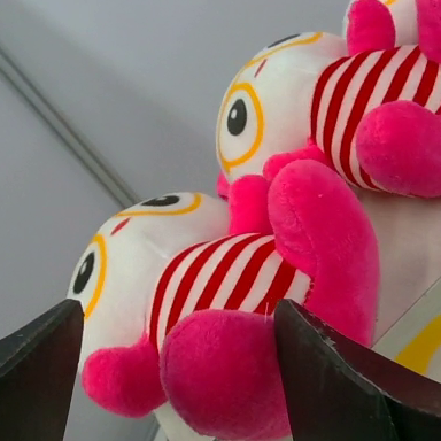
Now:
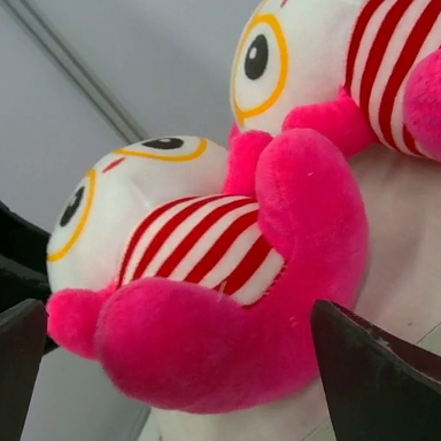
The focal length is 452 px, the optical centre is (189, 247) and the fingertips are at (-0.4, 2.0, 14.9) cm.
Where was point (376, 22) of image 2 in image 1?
[330, 87]
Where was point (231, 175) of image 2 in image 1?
[234, 217]
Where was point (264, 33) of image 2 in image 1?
[242, 98]
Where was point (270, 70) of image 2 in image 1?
[249, 127]
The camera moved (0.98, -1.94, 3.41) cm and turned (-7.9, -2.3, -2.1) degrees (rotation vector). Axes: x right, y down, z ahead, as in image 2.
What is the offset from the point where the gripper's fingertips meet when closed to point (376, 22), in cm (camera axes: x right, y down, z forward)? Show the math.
Match in image 1: (330, 87)
Lens distortion: small
With the camera's turn undone = (330, 87) rotated by (7.9, 2.3, 2.1) degrees = (367, 16)
Disparity in x = 367 - 376 = -9 px, too small to triangulate
Depth ≈ 18.3 cm
Right of the camera ≈ 7.7 cm
Down from the camera ≈ -9.2 cm
From the fingertips = (right, down, depth) - fingertips = (7.7, -9.2, 18.3) - (-0.4, 2.0, 14.9) = (8.1, -11.2, 3.4) cm
Would closing now pinch that exact spot? no
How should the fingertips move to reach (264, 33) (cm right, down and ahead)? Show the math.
Match in image 1: (242, 98)
Lens distortion: small
With the camera's turn undone = (242, 98) rotated by (7.9, 2.3, 2.1) degrees = (271, 27)
Disparity in x = 271 - 264 = 7 px, too small to triangulate
Depth ≈ 22.6 cm
Right of the camera = (x - centre x) * depth / focal length = (264 - 189) * 22.6 / 452 = 3.8 cm
Down from the camera = (y - centre y) * depth / focal length = (33 - 247) * 22.6 / 452 = -10.7 cm
From the fingertips = (right, down, depth) - fingertips = (3.8, -10.7, 22.6) - (-0.4, 2.0, 14.9) = (4.2, -12.7, 7.7) cm
Would closing now pinch that exact spot? no
